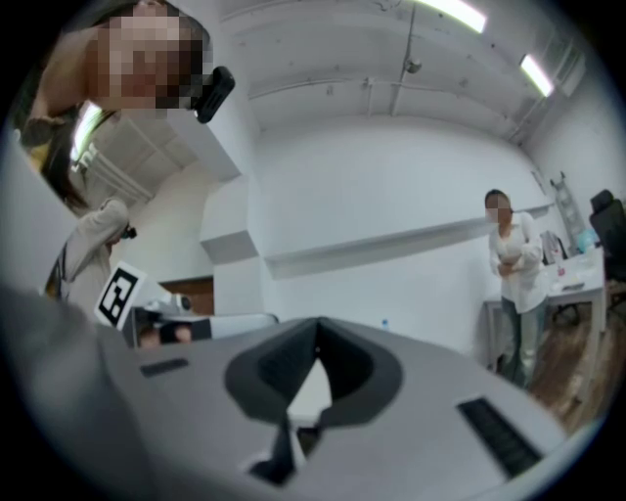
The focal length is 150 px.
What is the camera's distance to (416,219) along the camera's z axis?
0.97 meters

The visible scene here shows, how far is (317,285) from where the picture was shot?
106.8cm

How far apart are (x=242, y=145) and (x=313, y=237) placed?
1055 mm

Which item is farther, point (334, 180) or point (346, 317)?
point (334, 180)

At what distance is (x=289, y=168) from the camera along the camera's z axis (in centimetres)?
123.8

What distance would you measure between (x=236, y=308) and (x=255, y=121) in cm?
202.1

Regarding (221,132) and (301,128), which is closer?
(221,132)

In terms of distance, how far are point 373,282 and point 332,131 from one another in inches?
62.29

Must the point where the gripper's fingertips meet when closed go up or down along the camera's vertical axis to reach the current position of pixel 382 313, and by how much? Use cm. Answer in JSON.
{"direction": "down", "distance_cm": 42.4}

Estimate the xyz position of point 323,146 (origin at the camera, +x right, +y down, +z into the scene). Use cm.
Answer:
(7.5, -100.2, 129.6)

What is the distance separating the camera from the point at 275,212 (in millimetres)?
1105

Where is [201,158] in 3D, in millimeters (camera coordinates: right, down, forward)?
(-849, -668, 841)

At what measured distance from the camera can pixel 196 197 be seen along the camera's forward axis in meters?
1.35

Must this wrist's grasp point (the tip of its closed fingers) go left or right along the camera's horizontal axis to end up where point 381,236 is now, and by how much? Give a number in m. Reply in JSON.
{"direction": "right", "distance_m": 0.474}

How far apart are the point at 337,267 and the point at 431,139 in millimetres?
1895

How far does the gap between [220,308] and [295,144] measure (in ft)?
5.39

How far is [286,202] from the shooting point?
1.12 metres

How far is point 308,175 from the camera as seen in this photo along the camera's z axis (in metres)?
1.19

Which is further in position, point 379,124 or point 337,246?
point 379,124

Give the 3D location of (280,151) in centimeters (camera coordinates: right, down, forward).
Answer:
(-36.4, -98.8, 133.8)

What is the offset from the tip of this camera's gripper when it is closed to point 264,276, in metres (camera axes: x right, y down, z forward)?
(-0.347, 0.148, 0.875)

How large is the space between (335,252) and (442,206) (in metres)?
0.99

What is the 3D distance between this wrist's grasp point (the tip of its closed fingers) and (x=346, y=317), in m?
1.00

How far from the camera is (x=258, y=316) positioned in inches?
4.55

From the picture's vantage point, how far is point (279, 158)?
1.30 metres
